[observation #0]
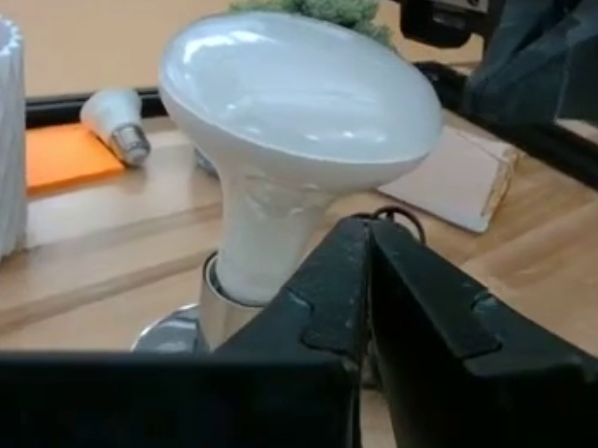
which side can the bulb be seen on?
left
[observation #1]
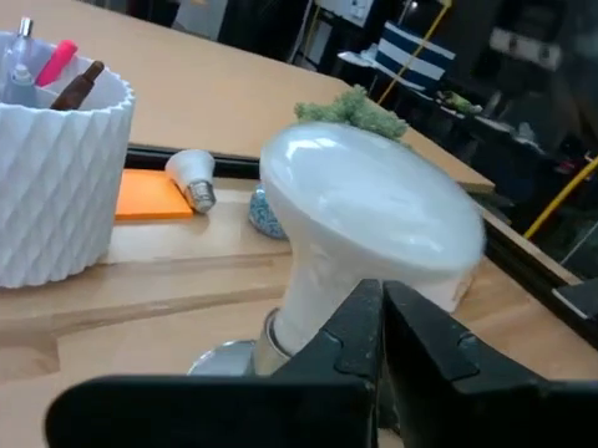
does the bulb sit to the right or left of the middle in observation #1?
left
